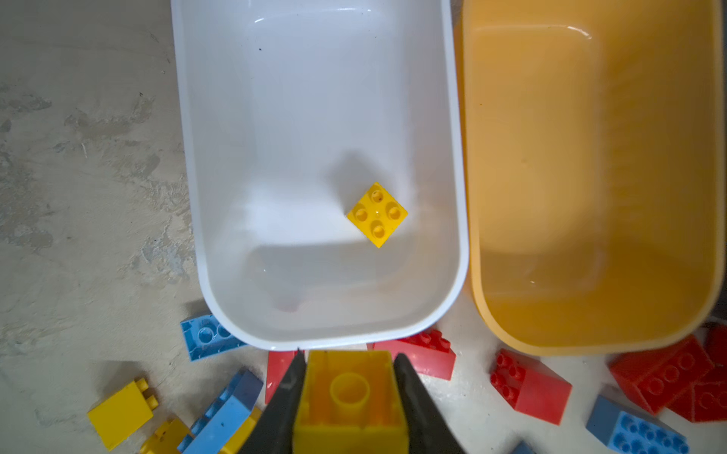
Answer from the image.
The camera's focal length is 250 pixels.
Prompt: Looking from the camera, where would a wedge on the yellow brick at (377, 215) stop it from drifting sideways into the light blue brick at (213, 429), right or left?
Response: left

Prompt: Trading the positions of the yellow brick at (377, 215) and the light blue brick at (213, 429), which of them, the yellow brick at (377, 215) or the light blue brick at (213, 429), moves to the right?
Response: the light blue brick

